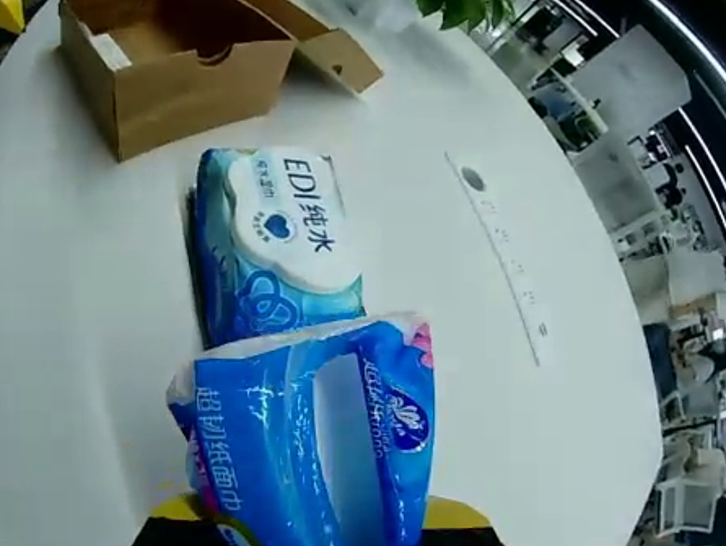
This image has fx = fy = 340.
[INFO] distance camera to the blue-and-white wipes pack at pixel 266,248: 0.167m
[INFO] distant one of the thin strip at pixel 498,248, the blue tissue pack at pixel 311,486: the thin strip
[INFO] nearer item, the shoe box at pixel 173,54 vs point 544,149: the shoe box at pixel 173,54
